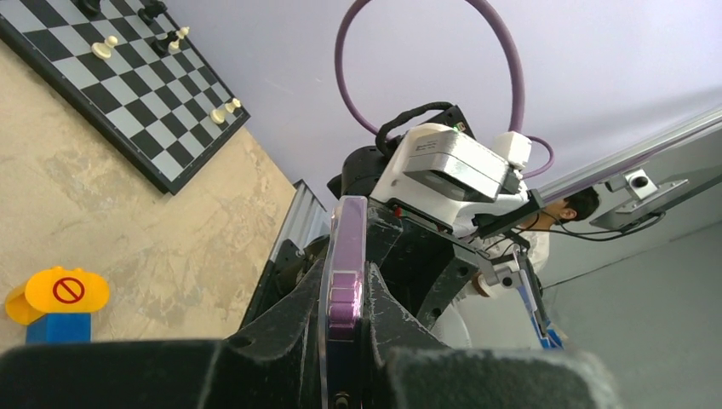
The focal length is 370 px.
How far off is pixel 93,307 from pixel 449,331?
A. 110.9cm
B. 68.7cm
A.
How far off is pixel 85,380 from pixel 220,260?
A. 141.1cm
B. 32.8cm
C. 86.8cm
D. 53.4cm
D.
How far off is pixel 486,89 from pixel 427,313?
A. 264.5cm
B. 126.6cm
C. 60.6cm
C.
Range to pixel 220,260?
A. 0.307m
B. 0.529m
B.
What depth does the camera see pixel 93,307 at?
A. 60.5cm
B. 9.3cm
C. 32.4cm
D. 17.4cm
C.
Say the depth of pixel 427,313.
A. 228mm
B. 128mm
A.
